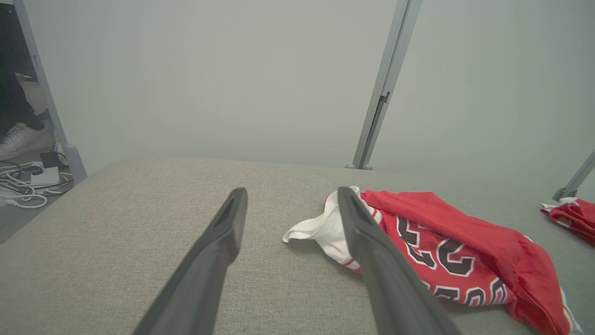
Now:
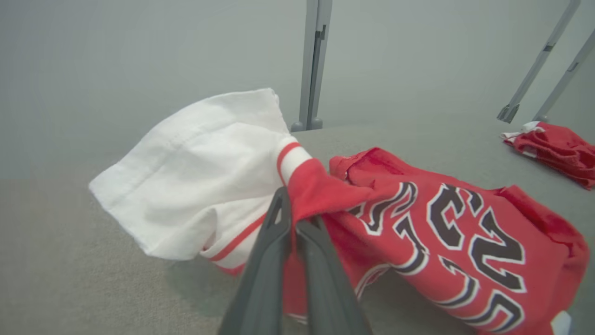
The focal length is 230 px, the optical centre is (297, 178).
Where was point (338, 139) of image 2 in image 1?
[387, 179]
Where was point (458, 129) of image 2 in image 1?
[498, 192]
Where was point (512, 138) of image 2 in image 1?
[549, 209]
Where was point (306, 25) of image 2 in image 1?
[373, 90]
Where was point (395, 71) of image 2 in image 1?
[447, 137]
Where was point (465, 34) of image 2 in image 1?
[518, 115]
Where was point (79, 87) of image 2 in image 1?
[199, 107]
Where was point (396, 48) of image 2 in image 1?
[449, 118]
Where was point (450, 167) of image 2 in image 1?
[482, 218]
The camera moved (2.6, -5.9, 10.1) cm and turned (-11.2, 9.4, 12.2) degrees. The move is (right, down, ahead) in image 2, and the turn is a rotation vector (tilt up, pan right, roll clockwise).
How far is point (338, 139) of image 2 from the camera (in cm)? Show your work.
Same point in image 1: (387, 179)
Lens distortion: small
Without the rotation = (387, 179) rotated by (11.2, -9.4, -12.2) degrees = (341, 120)
Disparity in y = 120 - 139 = -19 px
Pixels from centre = 120 - 178 = -58 px
Depth = (focal length * move down - pixels from centre * move ahead) / disparity = (230 * (-5.9) - (-58) * 10.1) / (-19) = (-1357 - (-585.8)) / (-19) = -771.2 / (-19) = 40.6 cm
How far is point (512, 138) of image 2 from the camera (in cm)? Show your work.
Same point in image 1: (549, 209)
Lens distortion: too large to triangulate
Depth ~ 41.9 cm
